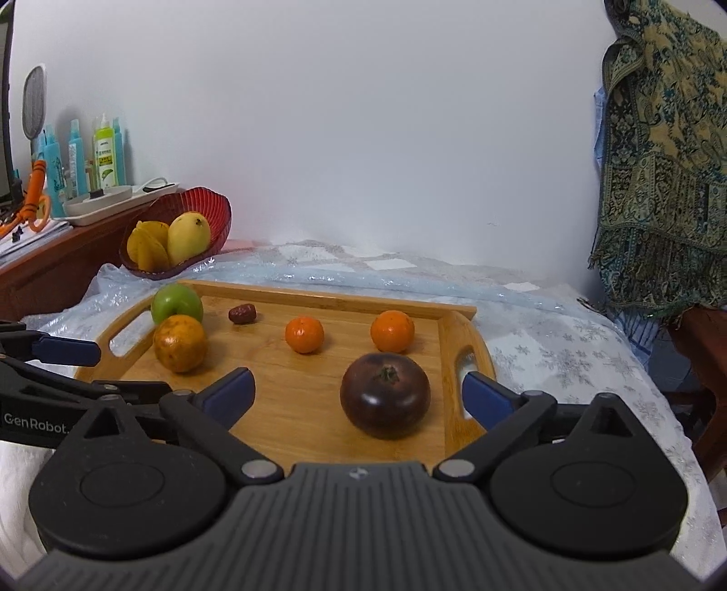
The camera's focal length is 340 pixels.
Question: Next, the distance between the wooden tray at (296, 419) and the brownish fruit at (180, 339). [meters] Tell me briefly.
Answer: roughly 0.120 m

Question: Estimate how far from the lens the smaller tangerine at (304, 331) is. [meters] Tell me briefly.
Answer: The smaller tangerine at (304, 331) sits about 0.305 m away.

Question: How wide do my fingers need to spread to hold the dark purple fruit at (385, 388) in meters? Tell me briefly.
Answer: That'd be about 0.063 m.

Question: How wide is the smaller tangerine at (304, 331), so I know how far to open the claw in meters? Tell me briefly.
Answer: 0.037 m, roughly.

